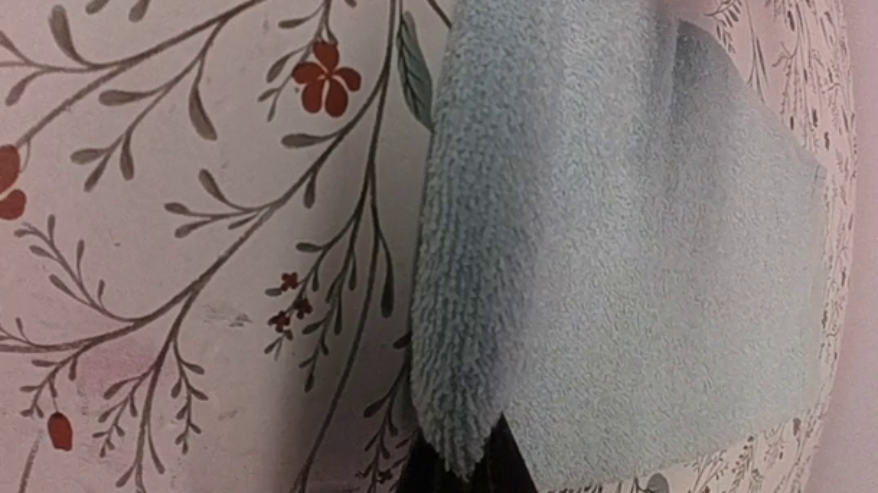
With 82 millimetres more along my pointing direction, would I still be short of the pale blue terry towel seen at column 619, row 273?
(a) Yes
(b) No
(b) No
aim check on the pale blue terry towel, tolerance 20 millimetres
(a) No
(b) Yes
(a) No
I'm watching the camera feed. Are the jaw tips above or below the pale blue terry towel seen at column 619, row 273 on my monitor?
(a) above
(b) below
(b) below
